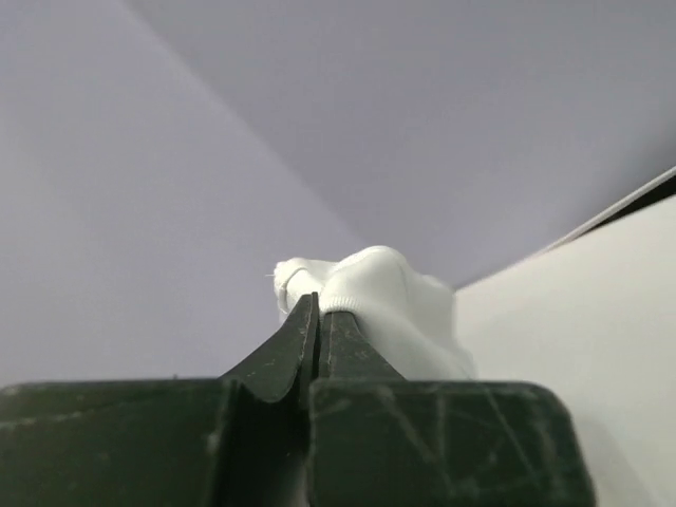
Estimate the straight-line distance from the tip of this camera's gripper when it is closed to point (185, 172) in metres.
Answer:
0.506

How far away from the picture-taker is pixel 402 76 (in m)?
0.626

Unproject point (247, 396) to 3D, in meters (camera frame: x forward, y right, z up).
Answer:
(0.042, -0.009, -0.014)

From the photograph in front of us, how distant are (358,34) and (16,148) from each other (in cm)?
46.0

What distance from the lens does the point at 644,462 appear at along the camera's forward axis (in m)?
0.527

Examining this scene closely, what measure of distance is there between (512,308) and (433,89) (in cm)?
44.2

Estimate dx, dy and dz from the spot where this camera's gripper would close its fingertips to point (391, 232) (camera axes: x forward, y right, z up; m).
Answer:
(0.646, 0.103, 0.067)

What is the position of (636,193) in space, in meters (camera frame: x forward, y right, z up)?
(0.797, 0.576, 0.128)

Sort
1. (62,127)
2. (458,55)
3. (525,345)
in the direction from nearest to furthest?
(62,127)
(458,55)
(525,345)

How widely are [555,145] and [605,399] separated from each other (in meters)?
0.427

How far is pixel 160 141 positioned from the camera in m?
0.570

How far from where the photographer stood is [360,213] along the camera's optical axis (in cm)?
76.5

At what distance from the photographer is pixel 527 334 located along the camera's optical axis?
29.53 inches

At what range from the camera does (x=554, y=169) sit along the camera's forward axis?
2.475 ft

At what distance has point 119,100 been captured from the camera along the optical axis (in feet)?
1.786

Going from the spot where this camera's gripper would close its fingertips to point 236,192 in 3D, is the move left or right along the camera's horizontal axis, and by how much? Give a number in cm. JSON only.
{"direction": "left", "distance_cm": 15.5}

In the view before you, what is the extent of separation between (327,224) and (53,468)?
0.743 m

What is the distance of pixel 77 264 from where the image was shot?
0.490 meters

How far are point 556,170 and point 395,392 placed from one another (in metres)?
0.841

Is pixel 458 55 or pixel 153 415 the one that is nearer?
pixel 153 415

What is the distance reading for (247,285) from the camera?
0.598m

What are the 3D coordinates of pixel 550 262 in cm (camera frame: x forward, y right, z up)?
(82.8, 42.3, -0.6)

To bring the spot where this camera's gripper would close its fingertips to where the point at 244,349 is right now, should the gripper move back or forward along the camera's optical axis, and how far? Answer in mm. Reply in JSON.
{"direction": "forward", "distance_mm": 386}

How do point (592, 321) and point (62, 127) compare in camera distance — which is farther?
point (592, 321)

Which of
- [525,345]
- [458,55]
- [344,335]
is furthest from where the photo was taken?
[525,345]

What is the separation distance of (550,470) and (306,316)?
0.305ft

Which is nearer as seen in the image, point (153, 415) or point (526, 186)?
point (153, 415)
